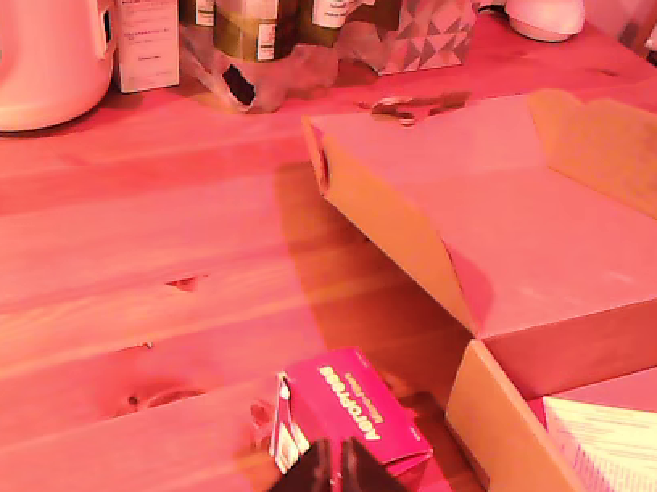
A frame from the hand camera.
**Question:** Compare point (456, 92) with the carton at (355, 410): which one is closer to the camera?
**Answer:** The carton at (355, 410).

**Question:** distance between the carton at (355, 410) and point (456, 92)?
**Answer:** 0.483 m.

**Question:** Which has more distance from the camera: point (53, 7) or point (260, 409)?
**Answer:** Point (53, 7).

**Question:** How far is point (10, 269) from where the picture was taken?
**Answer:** 0.461 m.

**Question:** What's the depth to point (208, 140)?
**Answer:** 0.606 m.

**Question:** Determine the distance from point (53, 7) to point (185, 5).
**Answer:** 0.149 m.

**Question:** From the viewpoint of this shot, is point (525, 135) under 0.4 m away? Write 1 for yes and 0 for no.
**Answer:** 0

